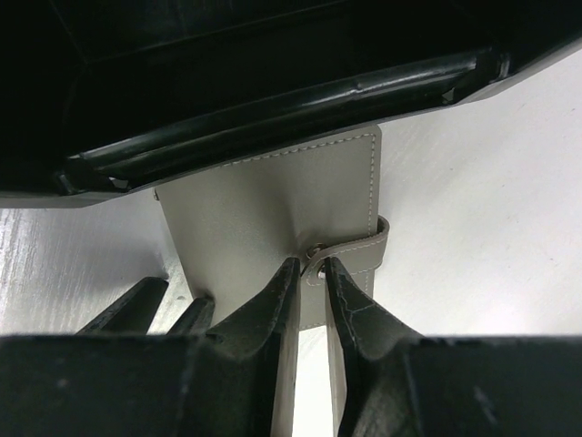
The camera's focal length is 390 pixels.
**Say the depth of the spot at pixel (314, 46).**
about 3.8 in

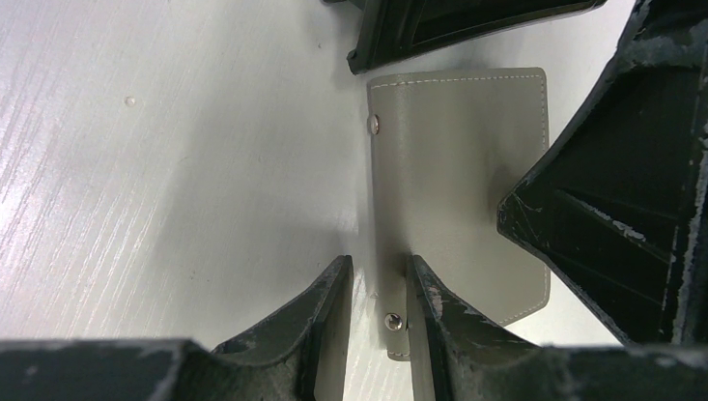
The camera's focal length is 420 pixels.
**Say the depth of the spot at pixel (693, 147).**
about 2.5 in

